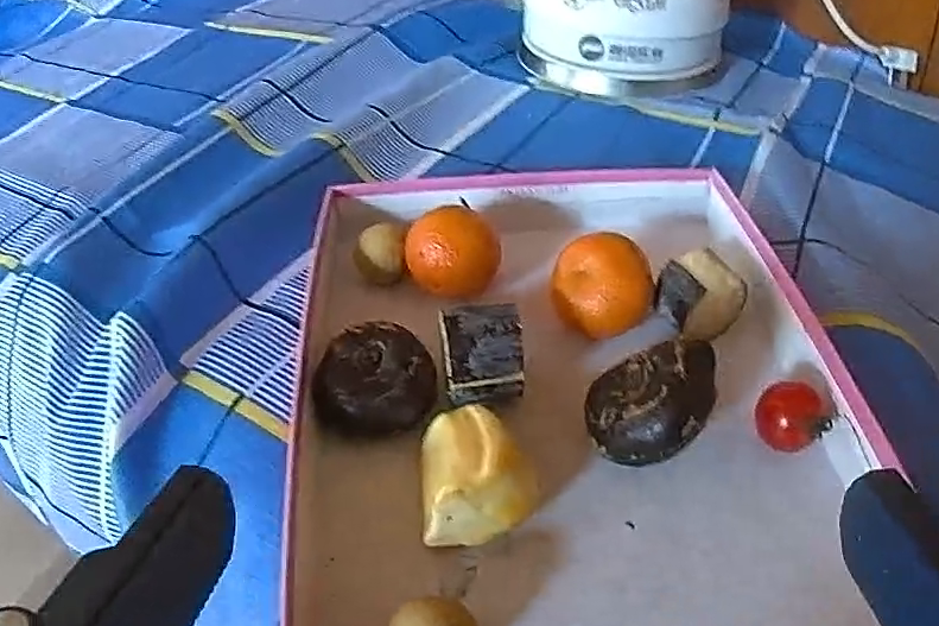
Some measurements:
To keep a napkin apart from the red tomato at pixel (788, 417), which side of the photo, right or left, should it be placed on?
left
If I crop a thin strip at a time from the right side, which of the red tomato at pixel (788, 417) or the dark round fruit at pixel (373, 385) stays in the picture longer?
the dark round fruit
